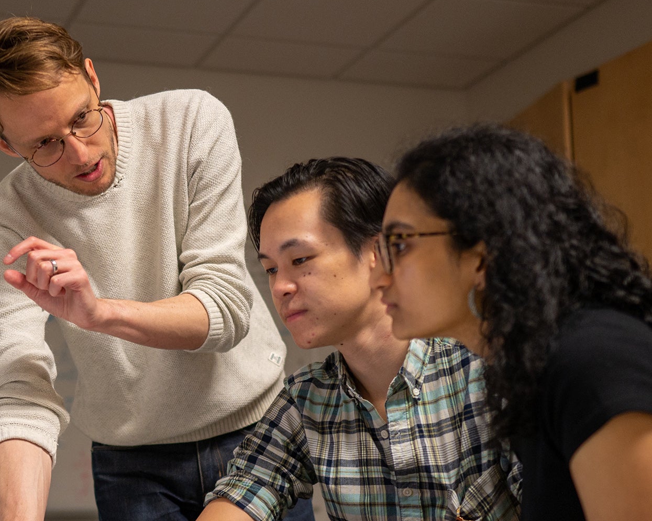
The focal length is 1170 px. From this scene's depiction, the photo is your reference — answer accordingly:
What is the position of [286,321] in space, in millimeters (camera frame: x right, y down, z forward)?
(-55, 85, 1619)

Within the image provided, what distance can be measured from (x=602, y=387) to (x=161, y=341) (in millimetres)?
860

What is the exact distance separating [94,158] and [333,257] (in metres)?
0.44

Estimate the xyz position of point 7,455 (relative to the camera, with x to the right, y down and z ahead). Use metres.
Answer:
(-0.45, 0.27, 1.62)

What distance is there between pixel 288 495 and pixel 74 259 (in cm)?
45

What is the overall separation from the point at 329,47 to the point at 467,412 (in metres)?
3.38

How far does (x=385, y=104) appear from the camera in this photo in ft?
16.8

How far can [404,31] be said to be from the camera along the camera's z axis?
178 inches

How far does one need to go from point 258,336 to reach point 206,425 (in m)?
0.20

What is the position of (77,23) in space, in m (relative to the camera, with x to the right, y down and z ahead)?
(-0.92, -0.87, 4.36)

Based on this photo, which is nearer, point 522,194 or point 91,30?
point 522,194

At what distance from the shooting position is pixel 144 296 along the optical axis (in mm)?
1901

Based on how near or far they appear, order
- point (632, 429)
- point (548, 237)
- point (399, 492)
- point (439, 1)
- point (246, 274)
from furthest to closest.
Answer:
point (439, 1)
point (246, 274)
point (399, 492)
point (548, 237)
point (632, 429)

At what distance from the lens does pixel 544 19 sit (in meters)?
4.46

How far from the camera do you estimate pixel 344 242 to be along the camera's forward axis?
1.61m

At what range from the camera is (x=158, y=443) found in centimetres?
187

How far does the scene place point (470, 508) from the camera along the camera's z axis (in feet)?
4.57

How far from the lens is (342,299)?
1556 mm

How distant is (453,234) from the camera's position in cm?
110

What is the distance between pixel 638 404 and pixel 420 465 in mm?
567

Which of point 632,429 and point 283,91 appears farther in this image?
point 283,91

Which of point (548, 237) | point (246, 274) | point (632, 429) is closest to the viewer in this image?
point (632, 429)
